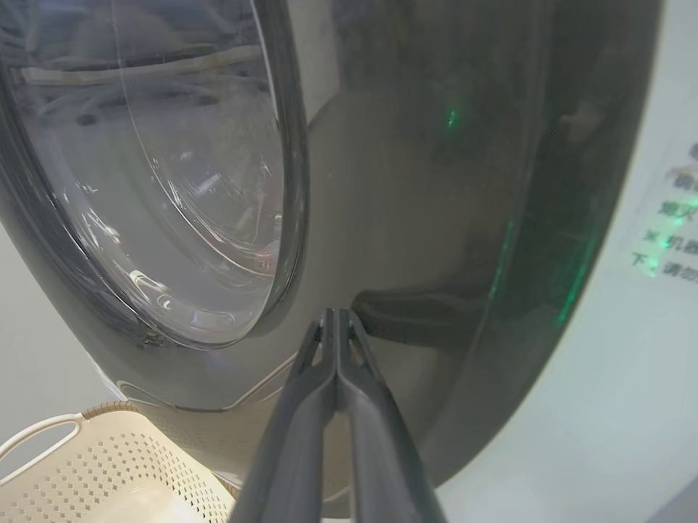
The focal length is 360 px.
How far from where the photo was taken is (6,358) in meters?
0.570

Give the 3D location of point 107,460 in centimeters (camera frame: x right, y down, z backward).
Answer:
(-26.6, 22.1, -37.3)

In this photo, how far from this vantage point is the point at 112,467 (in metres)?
0.376

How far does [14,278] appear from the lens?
742 mm

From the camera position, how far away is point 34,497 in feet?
1.130

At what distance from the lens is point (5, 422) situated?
1.562ft

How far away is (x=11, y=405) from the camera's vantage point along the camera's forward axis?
49.9cm

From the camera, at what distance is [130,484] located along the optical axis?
0.385 metres

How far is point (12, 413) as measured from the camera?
19.30 inches

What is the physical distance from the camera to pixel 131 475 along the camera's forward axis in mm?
384
